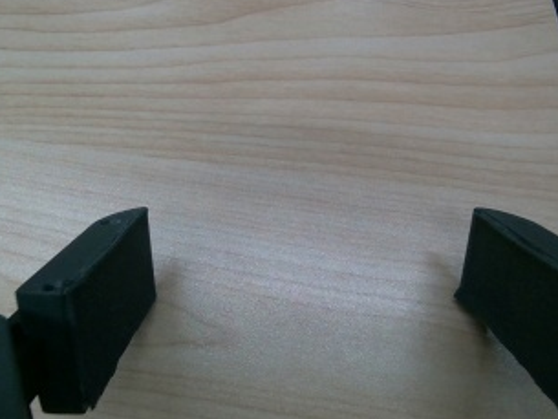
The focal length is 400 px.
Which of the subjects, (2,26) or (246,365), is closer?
(246,365)

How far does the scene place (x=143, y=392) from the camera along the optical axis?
0.305 ft

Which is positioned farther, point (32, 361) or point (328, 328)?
point (328, 328)

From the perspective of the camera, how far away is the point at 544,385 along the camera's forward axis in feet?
0.225

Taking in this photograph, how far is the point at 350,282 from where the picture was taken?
106 millimetres

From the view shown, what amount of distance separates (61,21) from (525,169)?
0.175m

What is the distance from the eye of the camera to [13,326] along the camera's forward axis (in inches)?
2.43

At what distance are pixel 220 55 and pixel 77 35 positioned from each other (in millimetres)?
56

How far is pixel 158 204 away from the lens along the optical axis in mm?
116

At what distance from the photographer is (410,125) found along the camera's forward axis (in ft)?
0.427

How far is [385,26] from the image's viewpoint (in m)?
0.153

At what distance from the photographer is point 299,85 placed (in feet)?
0.453

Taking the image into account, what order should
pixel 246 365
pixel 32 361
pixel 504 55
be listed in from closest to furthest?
pixel 32 361
pixel 246 365
pixel 504 55

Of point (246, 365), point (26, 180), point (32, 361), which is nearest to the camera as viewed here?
point (32, 361)

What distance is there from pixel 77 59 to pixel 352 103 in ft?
0.329

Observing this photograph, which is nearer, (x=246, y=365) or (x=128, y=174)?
(x=246, y=365)

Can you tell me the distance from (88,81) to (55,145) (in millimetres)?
28

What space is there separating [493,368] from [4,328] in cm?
10.2

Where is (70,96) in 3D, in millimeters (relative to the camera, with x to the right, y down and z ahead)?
(-71, -39, 135)

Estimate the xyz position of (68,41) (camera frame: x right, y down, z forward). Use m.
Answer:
(-0.079, -0.063, 0.148)

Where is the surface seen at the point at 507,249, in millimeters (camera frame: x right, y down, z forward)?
(44, 8, 76)

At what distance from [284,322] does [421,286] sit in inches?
1.48

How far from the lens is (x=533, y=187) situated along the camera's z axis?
11.9 cm
